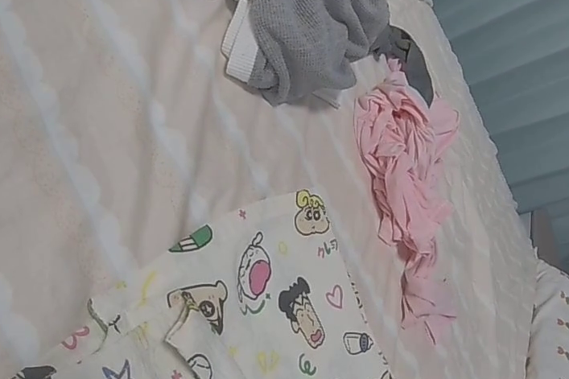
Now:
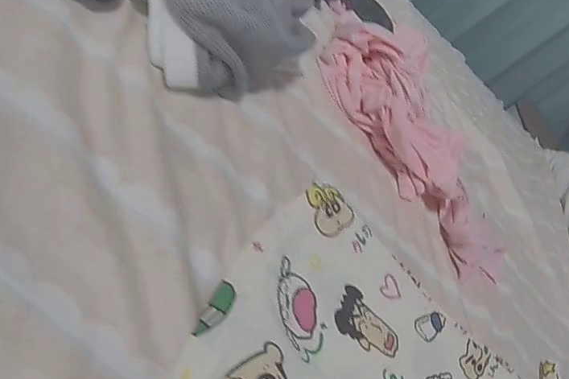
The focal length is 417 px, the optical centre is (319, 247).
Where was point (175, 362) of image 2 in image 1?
[147, 262]
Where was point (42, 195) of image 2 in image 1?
[107, 108]
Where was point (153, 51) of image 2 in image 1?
[226, 41]
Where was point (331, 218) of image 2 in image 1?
[309, 221]
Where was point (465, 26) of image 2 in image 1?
[511, 125]
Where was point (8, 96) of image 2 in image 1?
[110, 31]
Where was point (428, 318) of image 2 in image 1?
[358, 336]
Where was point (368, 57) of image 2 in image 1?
[397, 113]
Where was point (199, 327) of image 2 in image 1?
[175, 247]
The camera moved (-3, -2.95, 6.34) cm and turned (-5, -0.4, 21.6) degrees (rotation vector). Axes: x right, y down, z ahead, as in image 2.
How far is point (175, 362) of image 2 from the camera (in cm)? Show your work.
Same point in image 1: (147, 262)
Lens distortion: too large to triangulate
Estimated depth ≈ 19.7 cm
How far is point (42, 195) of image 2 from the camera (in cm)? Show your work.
Same point in image 1: (107, 108)
Lens distortion: too large to triangulate
Estimated depth ≈ 18.6 cm
